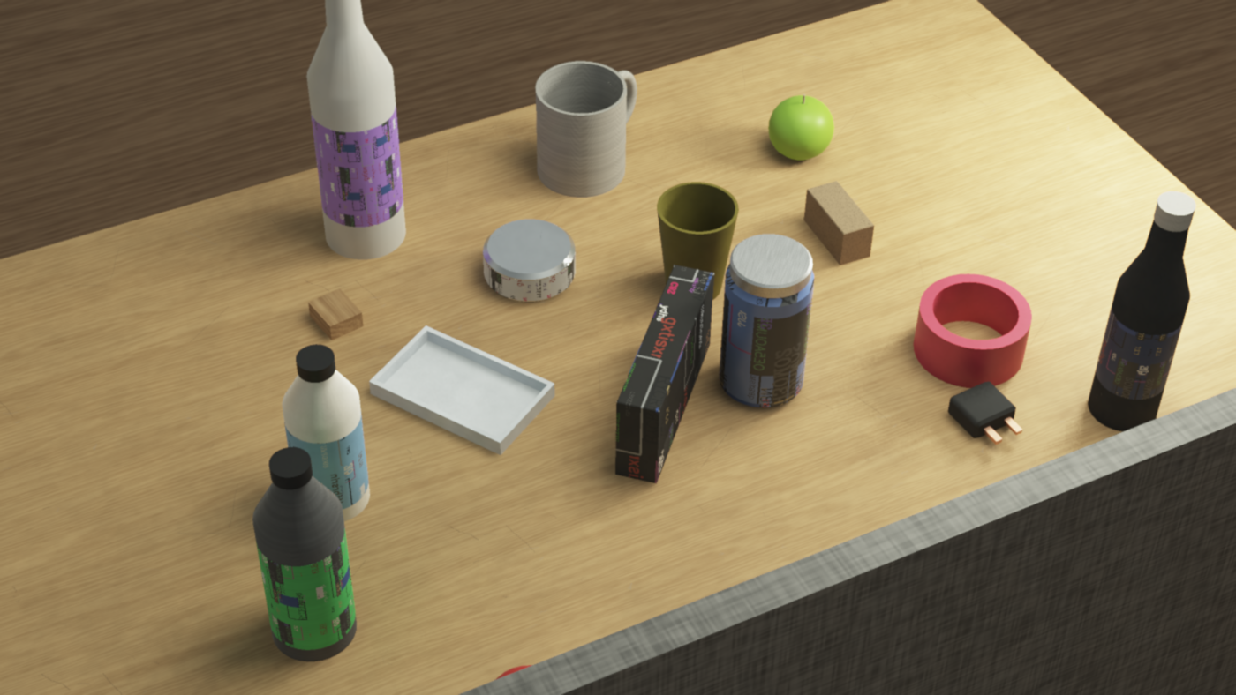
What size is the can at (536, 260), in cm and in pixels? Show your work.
True span ≈ 8.4 cm
Edges: (483, 260), (575, 260)
Span in pixels = 575 − 483 = 92 px
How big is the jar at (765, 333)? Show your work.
True span ≈ 15.4 cm
Edges: (761, 407), (772, 233)
Span in pixels = √((772 − 761)² + (407 − 233)²) = 174 px
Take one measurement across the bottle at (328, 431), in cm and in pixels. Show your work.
True span ≈ 5.9 cm
Edges: (287, 437), (362, 428)
Span in pixels = √((362 − 287)² + (437 − 428)²) = 76 px
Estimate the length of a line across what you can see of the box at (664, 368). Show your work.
True span ≈ 19.6 cm
Edges: (624, 475), (702, 271)
Span in pixels = √((702 − 624)² + (475 − 271)²) = 218 px
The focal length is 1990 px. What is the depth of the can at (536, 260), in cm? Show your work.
Depth = focal length × true span ÷ span in pixels = 1990 × 8.4 ÷ 92 = 181.7 cm
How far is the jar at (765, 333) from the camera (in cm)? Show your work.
Depth = focal length × true span ÷ span in pixels = 1990 × 15.4 ÷ 174 = 176.1 cm
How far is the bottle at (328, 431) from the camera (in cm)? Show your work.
Depth = focal length × true span ÷ span in pixels = 1990 × 5.9 ÷ 76 = 154.5 cm
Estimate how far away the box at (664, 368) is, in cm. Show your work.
Depth = focal length × true span ÷ span in pixels = 1990 × 19.6 ÷ 218 = 178.9 cm
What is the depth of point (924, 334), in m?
1.75
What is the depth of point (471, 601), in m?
1.57
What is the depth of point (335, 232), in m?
1.86
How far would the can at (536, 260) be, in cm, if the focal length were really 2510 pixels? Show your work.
Depth = focal length × true span ÷ span in pixels = 2510 × 8.4 ÷ 92 = 229.2 cm
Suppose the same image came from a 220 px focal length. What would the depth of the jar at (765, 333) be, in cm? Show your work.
Depth = focal length × true span ÷ span in pixels = 220 × 15.4 ÷ 174 = 19.5 cm
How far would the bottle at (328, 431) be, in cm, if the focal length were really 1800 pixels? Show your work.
Depth = focal length × true span ÷ span in pixels = 1800 × 5.9 ÷ 76 = 139.7 cm
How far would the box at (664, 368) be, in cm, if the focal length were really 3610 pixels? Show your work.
Depth = focal length × true span ÷ span in pixels = 3610 × 19.6 ÷ 218 = 324.6 cm
